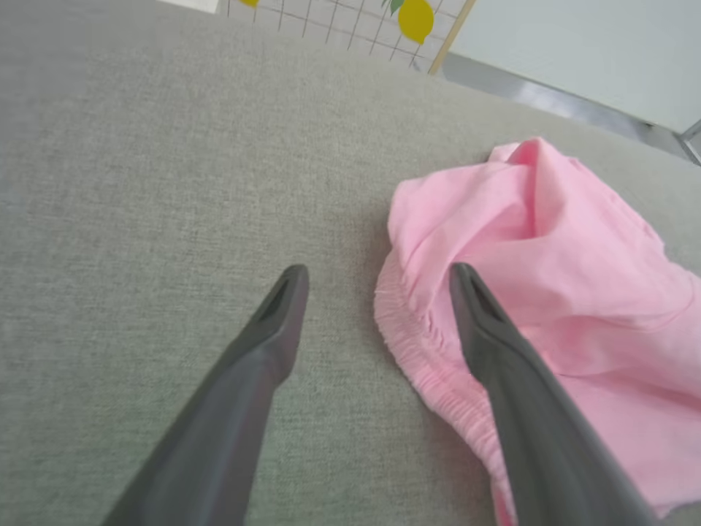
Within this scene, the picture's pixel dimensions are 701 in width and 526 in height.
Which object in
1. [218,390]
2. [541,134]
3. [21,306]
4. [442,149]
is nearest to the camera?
[218,390]

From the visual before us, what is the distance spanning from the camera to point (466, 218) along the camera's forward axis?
13.5 centimetres

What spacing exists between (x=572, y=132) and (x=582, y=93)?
987mm

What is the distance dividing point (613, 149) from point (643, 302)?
31.4 centimetres

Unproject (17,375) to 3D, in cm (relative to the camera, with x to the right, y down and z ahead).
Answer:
(-10.7, 3.7, 11.5)

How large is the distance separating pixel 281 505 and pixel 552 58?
123.2cm

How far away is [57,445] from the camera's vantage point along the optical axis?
111 mm

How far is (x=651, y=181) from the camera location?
0.344 metres

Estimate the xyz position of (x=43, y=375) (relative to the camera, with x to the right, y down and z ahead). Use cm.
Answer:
(-10.0, 3.7, 11.8)

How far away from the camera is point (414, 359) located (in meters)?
0.151

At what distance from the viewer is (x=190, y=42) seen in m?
0.221

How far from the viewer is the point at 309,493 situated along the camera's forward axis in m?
0.127

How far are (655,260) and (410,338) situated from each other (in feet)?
0.366

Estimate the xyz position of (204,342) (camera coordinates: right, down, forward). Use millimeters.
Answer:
(-55, 30, 137)

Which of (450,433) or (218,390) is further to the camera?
(450,433)

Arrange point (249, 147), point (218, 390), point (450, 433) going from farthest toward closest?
point (249, 147) > point (450, 433) > point (218, 390)

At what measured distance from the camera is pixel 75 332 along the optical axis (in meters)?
0.126

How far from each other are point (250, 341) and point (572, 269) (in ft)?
0.368

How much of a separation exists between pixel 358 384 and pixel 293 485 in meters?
0.042

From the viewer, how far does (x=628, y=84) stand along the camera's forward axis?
105.1cm

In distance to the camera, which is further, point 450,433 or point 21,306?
point 450,433

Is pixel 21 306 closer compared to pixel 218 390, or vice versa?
pixel 218 390

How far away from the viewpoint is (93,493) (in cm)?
10.9
